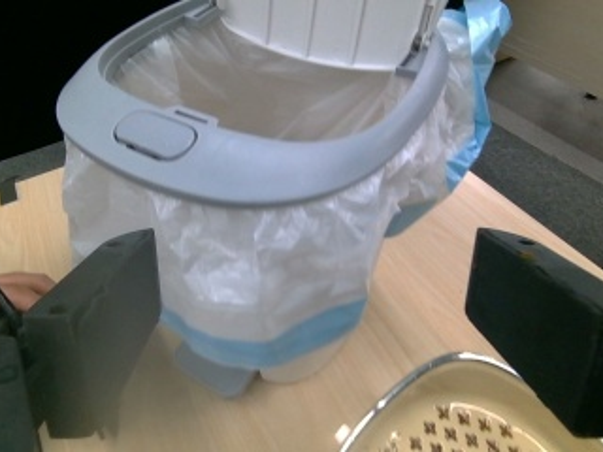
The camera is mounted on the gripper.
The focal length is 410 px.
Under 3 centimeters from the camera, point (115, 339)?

no

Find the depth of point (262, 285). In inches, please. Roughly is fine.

7

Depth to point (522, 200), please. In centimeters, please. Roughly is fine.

141

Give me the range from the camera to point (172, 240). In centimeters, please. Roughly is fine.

17

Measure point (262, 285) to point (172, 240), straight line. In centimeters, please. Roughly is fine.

4

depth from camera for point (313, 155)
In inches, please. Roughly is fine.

7

